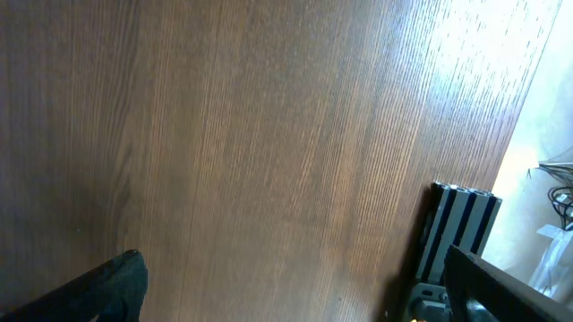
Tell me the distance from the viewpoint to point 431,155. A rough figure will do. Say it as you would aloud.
Thirty centimetres.

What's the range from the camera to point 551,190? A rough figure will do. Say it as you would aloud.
Thirty centimetres.

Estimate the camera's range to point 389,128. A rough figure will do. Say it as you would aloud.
Twenty-nine centimetres.

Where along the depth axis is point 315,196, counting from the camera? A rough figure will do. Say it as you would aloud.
Thirty-one centimetres.

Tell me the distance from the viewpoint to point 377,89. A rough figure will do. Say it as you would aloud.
Twenty-nine centimetres.

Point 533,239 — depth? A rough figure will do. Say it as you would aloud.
Thirty-one centimetres.

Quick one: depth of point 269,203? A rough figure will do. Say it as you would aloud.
Thirty-two centimetres.

